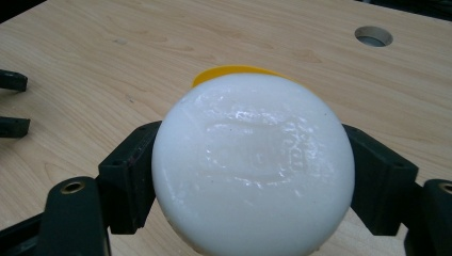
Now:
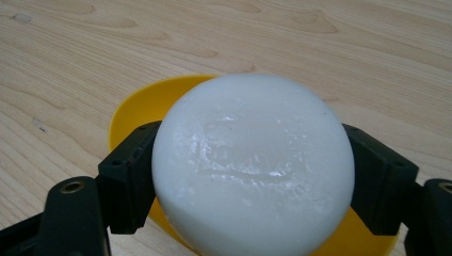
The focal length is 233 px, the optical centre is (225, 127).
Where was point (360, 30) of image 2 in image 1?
[335, 62]
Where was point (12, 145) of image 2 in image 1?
[112, 108]
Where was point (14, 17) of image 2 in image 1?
[116, 41]
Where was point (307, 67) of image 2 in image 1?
[300, 80]
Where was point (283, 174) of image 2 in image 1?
moved
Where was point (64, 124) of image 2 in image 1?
[145, 99]
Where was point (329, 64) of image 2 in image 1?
[315, 79]
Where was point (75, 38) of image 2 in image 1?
[153, 54]
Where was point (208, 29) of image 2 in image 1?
[239, 55]
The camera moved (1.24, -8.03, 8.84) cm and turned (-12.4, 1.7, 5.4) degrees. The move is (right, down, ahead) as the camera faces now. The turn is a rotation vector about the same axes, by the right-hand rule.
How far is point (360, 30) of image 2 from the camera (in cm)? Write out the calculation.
In image 1: (335, 62)
Lens distortion: small
Corrected for the turn = (335, 62) rotated by (12.4, -1.7, -5.4) degrees = (327, -6)
Shift in y = -6 - 30 = -36 px
Pixels from centre = -6 - 127 = -133 px
Depth = (focal length * move down - pixels from centre * move ahead) / shift = (233 * (-8.03) - (-133) * 8.84) / (-36) = (-1870.99 - (-1175.72)) / (-36) = -695.27 / (-36) = 19.3 cm
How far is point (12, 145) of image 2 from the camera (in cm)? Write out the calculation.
In image 1: (112, 108)
Lens distortion: small
Corrected for the turn = (112, 108) rotated by (12.4, -1.7, -5.4) degrees = (95, 67)
Shift in x = 95 - 12 = 83 px
Pixels from centre = 95 - 225 = -130 px
Depth = (focal length * move right - pixels from centre * move ahead) / shift = (233 * 1.24 - (-130) * 8.84) / 83 = (288.92 - (-1149.2)) / 83 = 1438.12 / 83 = 17.3 cm
